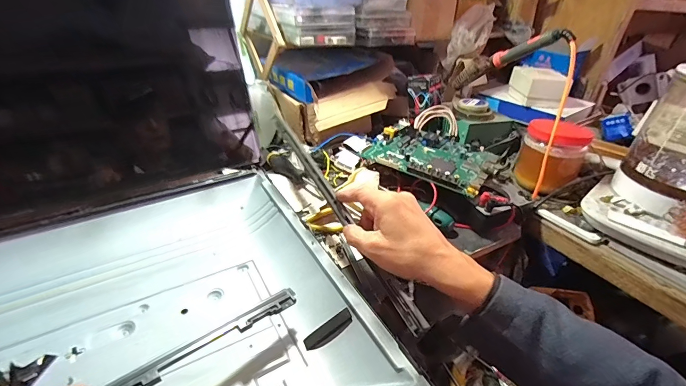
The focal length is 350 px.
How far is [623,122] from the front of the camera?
661 millimetres

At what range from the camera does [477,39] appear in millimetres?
771

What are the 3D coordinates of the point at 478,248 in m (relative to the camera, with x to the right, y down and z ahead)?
(0.190, 0.077, 0.496)

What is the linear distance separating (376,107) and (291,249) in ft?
1.226

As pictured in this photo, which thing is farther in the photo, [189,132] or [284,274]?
[189,132]

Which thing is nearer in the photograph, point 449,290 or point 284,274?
point 449,290

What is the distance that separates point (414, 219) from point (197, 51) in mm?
1960

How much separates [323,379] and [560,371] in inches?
8.26

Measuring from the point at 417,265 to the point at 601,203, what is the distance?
0.352 metres

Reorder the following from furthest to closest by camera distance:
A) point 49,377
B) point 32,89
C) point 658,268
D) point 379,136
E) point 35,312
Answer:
point 32,89, point 379,136, point 658,268, point 35,312, point 49,377

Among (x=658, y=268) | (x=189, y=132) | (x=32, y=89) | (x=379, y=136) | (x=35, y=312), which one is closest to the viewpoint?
(x=35, y=312)

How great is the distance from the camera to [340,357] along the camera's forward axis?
336mm

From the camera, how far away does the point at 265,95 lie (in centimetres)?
64.7

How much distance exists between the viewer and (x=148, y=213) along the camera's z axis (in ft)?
1.647

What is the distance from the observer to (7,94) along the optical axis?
1.267 metres

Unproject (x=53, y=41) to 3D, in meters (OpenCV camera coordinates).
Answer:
(-1.167, -0.612, 1.419)

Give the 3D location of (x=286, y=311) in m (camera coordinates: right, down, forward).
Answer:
(-0.062, 0.131, 0.389)

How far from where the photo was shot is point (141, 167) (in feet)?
3.562

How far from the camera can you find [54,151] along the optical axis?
1317mm

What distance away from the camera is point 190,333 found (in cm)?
36.7

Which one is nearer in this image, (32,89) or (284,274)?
(284,274)

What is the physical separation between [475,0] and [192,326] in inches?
34.86

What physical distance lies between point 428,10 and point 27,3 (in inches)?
60.44
